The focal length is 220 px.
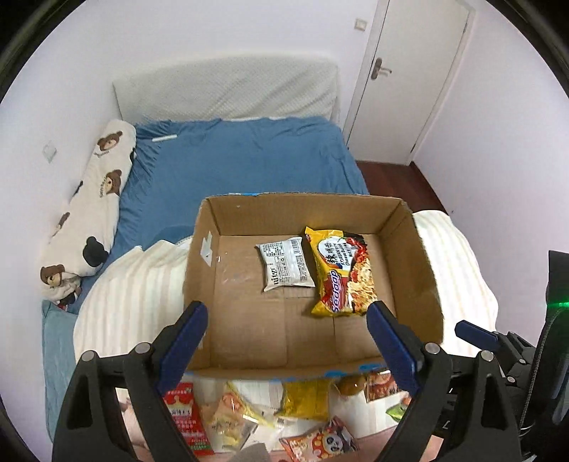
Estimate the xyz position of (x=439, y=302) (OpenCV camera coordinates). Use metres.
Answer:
(0.223, 0.087, 0.254)

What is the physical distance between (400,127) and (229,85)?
153.8cm

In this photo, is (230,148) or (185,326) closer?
(185,326)

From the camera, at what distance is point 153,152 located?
1038mm

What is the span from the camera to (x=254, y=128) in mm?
1232

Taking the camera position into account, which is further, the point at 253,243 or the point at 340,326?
the point at 253,243

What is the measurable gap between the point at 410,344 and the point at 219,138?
52.53 inches

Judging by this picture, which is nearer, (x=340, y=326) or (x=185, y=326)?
(x=185, y=326)

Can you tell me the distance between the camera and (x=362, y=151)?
187.1 centimetres

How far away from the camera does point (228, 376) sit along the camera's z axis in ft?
0.684

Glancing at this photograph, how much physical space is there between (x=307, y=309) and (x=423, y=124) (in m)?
2.214

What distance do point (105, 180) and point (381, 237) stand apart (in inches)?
46.59

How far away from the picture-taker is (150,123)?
1131 millimetres

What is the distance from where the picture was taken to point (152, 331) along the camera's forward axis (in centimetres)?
29.3

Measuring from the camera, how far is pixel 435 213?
480 millimetres

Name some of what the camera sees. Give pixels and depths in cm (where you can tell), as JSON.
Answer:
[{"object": "red packet", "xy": [185, 412], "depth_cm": 22.9}, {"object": "white striped blanket", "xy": [132, 295], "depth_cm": 31.9}, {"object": "panda-print packet", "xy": [320, 441]}, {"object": "cardboard box", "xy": [423, 249], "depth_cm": 29.7}, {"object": "yellow bag", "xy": [304, 400], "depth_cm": 26.4}, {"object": "bed", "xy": [242, 160], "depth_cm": 106.2}]

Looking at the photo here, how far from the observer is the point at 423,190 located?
1.869 metres

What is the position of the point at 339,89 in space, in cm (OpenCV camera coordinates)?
(39.3, -114.0, 129.9)
